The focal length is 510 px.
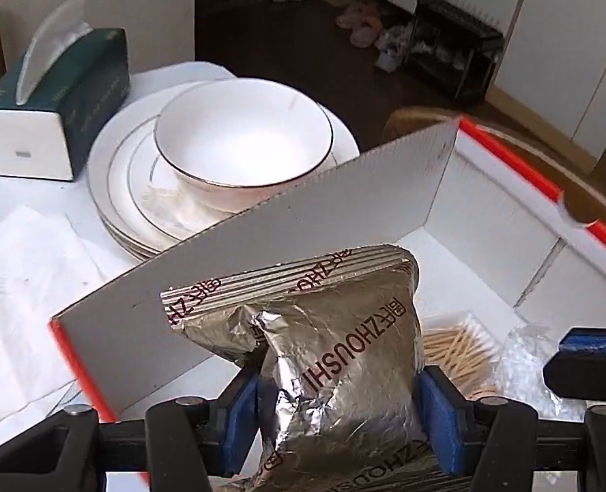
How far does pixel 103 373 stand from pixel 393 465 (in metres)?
0.171

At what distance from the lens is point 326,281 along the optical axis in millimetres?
152

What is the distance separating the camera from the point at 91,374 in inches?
9.31

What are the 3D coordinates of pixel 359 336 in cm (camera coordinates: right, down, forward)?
(1.5, 2.5, 13.8)

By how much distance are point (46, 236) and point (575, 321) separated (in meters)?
0.391

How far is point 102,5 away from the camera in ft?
3.380

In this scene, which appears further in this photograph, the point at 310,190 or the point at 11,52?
the point at 11,52

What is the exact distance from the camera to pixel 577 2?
1.452 m

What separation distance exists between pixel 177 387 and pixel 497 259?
236 millimetres

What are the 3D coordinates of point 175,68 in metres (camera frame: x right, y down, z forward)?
(-0.143, -0.195, 0.531)

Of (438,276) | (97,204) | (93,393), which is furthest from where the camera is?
(438,276)

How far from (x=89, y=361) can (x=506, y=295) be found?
0.287 metres

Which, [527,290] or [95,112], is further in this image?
[95,112]

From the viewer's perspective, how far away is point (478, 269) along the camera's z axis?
0.373m

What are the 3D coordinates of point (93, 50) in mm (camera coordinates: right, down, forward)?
(-189, -174, 406)

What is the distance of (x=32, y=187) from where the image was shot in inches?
15.53

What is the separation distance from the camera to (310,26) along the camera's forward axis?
2.300 m

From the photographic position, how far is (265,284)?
0.151 metres

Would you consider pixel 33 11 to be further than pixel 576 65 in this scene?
No

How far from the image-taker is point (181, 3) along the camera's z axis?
1160mm

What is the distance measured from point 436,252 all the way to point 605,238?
5.61 inches

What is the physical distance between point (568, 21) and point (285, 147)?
1.663 metres

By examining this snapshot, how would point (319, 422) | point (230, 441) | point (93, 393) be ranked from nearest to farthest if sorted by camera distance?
1. point (230, 441)
2. point (319, 422)
3. point (93, 393)
